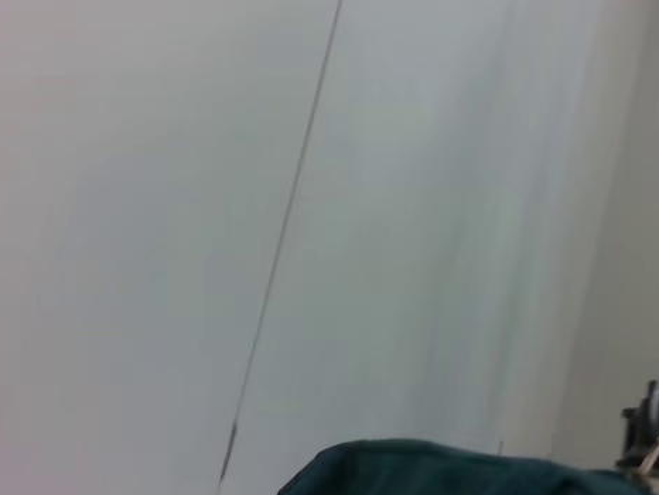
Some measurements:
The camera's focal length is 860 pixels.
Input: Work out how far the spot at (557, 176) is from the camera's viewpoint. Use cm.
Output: 136.9 centimeters.
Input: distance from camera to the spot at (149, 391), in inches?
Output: 23.2 inches.
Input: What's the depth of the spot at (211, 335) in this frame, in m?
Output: 0.640 meters.
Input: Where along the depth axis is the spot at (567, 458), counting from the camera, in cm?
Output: 169.7 centimeters.
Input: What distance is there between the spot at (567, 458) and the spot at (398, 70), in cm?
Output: 112.4 centimeters.
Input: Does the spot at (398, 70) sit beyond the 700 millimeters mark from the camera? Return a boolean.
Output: True
